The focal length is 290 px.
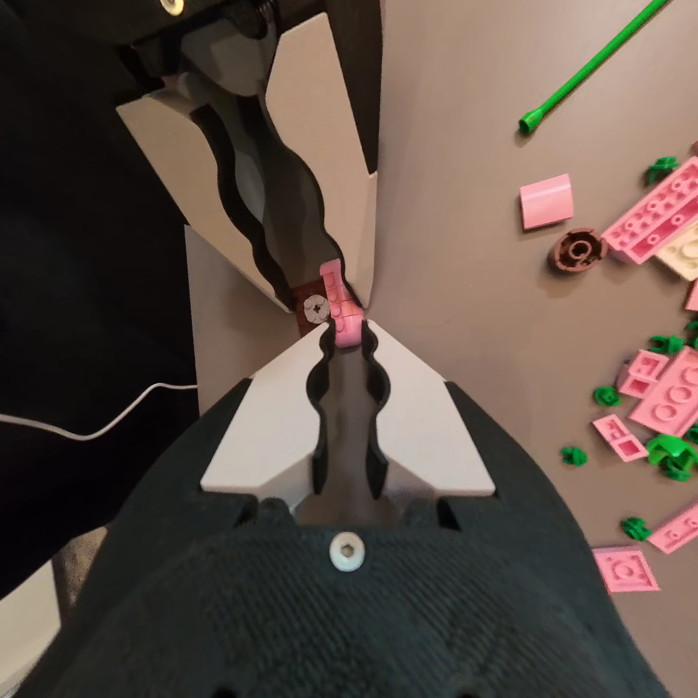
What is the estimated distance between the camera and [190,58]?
0.10 m

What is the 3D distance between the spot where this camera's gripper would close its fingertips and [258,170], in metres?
0.11

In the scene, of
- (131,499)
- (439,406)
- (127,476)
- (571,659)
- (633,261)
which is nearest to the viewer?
(571,659)

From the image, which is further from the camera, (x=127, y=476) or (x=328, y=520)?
(x=127, y=476)

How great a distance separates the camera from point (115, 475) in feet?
0.68

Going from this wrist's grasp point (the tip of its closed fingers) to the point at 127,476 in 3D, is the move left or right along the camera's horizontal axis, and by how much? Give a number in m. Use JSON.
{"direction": "left", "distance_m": 0.165}

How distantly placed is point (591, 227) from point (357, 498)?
173mm

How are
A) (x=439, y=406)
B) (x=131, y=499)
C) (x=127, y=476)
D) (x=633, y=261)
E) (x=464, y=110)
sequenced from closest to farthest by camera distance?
1. (x=131, y=499)
2. (x=439, y=406)
3. (x=633, y=261)
4. (x=464, y=110)
5. (x=127, y=476)

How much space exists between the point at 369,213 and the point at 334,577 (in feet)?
0.37

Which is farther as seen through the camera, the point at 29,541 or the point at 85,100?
the point at 29,541

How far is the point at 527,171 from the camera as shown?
12.2 cm

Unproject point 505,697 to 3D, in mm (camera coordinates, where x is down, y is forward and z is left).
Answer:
(44, 37, -20)

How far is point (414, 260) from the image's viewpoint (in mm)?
145

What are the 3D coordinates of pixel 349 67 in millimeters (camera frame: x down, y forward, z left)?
(-81, 84, 0)

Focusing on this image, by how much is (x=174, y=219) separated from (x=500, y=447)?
10.05 inches

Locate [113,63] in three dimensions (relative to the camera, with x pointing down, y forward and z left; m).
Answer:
(-0.084, 0.086, 0.069)

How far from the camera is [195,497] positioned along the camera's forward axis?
6.2 centimetres

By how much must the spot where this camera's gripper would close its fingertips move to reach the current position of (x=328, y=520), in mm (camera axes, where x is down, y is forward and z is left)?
(121, 29, 13)

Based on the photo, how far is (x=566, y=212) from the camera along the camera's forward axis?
0.11 metres

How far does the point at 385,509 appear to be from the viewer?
165mm

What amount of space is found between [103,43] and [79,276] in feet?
0.48

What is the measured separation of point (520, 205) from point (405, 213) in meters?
0.05

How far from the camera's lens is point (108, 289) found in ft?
0.64

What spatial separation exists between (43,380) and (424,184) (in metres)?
0.23

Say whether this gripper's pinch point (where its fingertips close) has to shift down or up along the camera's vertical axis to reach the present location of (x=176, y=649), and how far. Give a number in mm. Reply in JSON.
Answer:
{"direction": "down", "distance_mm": 55}

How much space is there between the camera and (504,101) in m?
0.12
